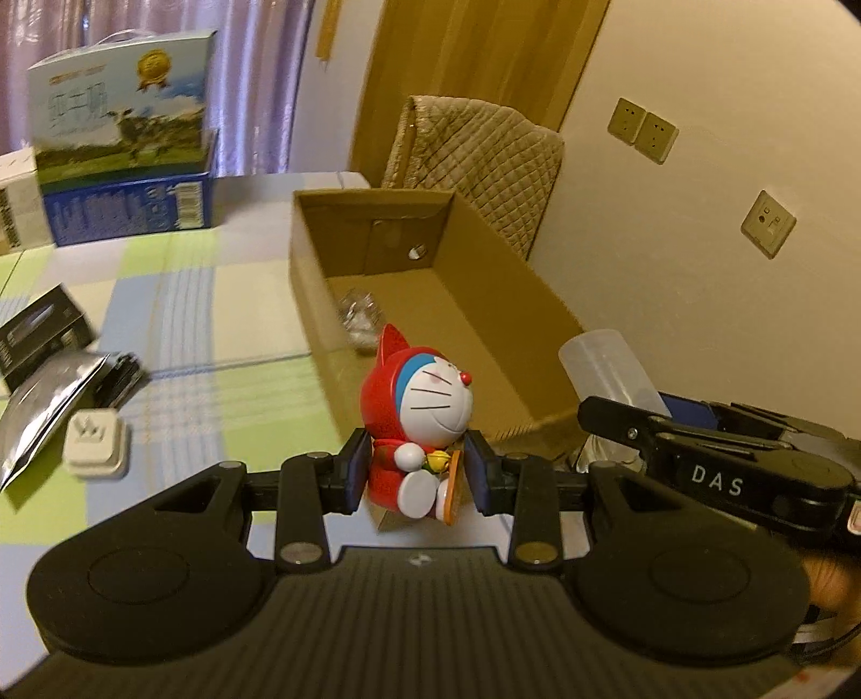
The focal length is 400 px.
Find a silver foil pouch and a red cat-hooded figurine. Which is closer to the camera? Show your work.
Silver foil pouch: at (82, 372), depth ≈ 27.9 cm
Red cat-hooded figurine: at (417, 399), depth ≈ 13.8 cm
Comparison: 13.8 < 27.9
Closer to the camera: red cat-hooded figurine
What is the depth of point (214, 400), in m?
0.358
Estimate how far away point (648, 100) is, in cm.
62.7
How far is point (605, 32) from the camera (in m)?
0.656
